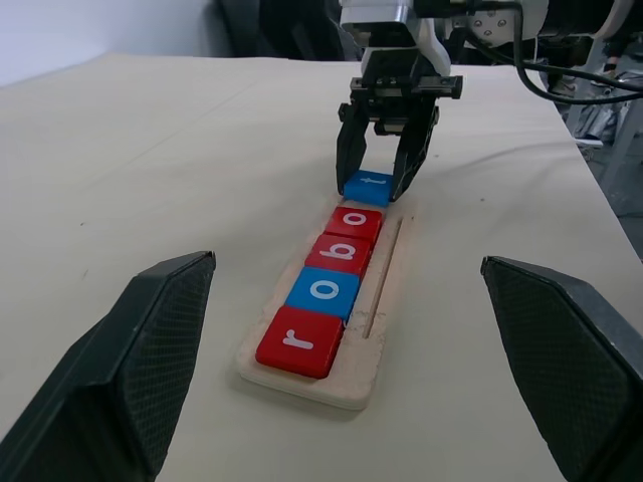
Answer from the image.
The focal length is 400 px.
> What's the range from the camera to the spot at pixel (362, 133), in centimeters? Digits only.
30.3
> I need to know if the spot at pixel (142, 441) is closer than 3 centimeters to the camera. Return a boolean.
False
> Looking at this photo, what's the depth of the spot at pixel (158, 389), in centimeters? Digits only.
6.7
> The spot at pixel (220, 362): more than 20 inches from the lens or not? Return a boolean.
False
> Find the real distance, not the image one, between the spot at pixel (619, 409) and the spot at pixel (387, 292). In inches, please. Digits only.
6.1
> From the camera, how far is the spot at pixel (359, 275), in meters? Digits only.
0.215
